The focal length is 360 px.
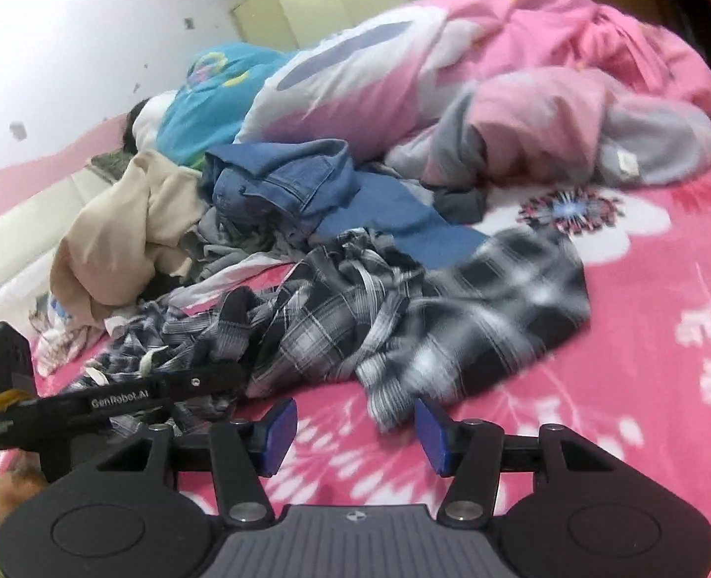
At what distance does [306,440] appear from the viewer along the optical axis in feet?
0.727

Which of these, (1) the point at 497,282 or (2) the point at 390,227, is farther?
(2) the point at 390,227

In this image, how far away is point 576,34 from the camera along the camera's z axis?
1.719 ft

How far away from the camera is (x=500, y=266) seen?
0.309 metres

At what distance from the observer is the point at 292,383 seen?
26.7 cm

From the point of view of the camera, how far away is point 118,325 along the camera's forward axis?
1.698 feet

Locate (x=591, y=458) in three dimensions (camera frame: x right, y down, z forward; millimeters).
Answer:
(54, 37, 65)

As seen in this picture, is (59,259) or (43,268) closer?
(59,259)

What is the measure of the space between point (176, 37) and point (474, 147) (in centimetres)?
187.6

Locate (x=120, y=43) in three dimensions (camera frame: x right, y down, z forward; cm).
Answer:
(-104.6, -113.0, 113.5)

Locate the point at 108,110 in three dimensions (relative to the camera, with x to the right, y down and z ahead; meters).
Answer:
(-0.989, -0.740, 1.120)

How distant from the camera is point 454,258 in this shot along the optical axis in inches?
13.99

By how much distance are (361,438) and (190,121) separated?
685 mm

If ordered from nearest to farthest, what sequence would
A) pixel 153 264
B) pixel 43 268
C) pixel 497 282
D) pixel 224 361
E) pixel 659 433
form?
1. pixel 659 433
2. pixel 224 361
3. pixel 497 282
4. pixel 153 264
5. pixel 43 268

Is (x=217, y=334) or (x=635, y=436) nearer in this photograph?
(x=635, y=436)

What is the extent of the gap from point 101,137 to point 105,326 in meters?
0.954

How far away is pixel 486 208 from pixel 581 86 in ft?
0.714

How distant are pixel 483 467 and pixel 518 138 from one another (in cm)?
40.7

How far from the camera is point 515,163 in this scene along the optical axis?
0.429 m

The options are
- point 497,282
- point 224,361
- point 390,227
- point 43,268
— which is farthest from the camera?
point 43,268

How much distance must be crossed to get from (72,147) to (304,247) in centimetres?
112.0

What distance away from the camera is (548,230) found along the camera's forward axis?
0.330 m

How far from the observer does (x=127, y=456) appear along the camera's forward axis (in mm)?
65
